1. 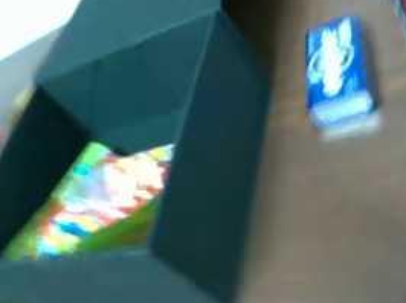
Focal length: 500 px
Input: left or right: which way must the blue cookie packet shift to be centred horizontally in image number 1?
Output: left
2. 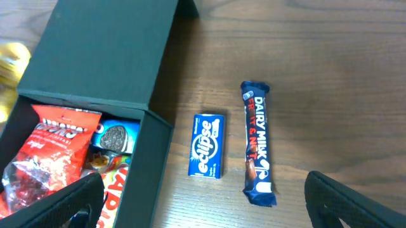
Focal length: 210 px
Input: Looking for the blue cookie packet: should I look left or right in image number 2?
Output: left
